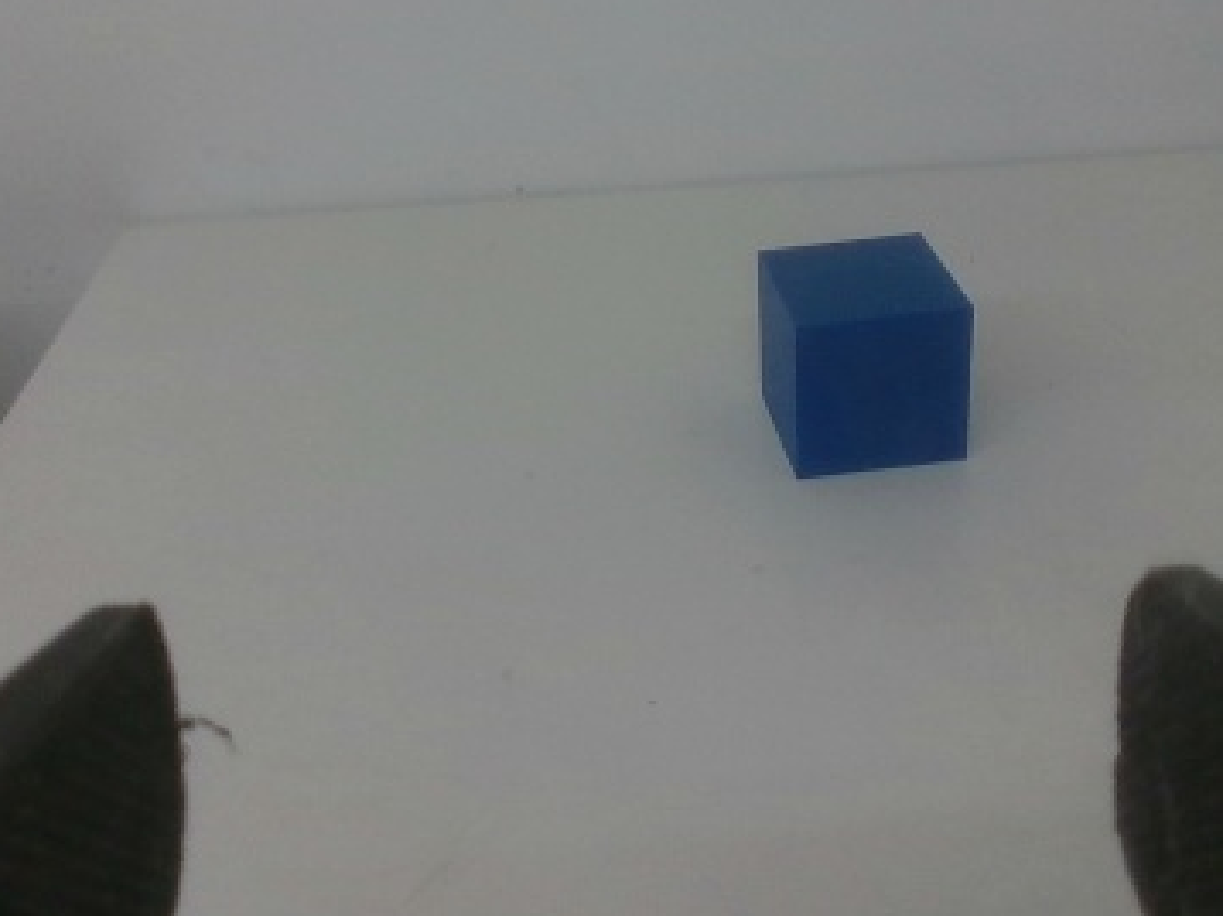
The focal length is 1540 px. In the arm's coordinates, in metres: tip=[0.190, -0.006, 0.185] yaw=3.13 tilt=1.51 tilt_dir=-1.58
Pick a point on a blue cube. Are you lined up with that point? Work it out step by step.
Blue cube: pixel (866, 357)
Where the gripper would land if lowered vertically: below the image
Offset right in the image ≈ 0.059 m
Offset up in the image ≈ 0.282 m
Image right, in the arm's axes = (cos(yaw), sin(yaw)) = (cos(3.13), sin(3.13)) = (-1.000, 0.012)
Image up, in the arm's axes = (-sin(yaw), cos(yaw)) = (-0.012, -1.000)
Move = offset right × image right + offset up × image up = 0.059 × (-1.000, 0.012) + 0.282 × (-0.012, -1.000) = (-0.062, -0.281) m
New position = tip + move = (0.190, -0.006) + (-0.062, -0.281) = (0.128, -0.287) m
Length of the move = √((-0.062)² + (-0.281)²) = 0.288 m
Lined up (within 0.02 m)? 0.288 ≥ 0.02, so no
